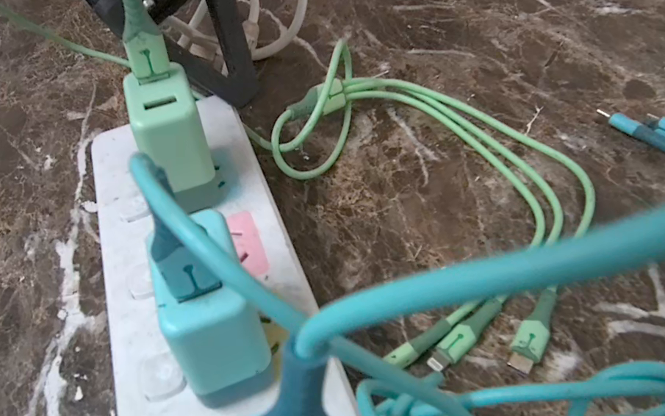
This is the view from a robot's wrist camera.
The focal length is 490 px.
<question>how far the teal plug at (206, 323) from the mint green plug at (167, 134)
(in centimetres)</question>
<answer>8.2 cm</answer>
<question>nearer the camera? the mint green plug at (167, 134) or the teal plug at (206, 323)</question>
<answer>The teal plug</answer>
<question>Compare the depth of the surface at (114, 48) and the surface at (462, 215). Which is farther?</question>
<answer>The surface at (114, 48)</answer>
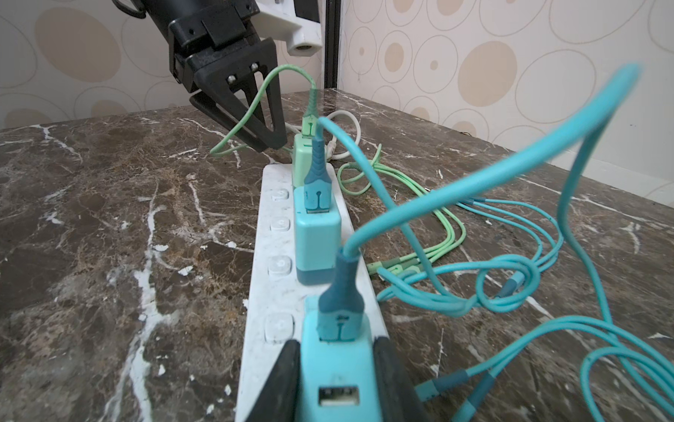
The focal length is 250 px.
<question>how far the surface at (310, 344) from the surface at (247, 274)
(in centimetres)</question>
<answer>13.6 cm</answer>
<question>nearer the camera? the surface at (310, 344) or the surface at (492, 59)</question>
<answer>The surface at (310, 344)</answer>
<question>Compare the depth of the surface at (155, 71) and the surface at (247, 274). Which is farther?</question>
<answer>The surface at (155, 71)</answer>
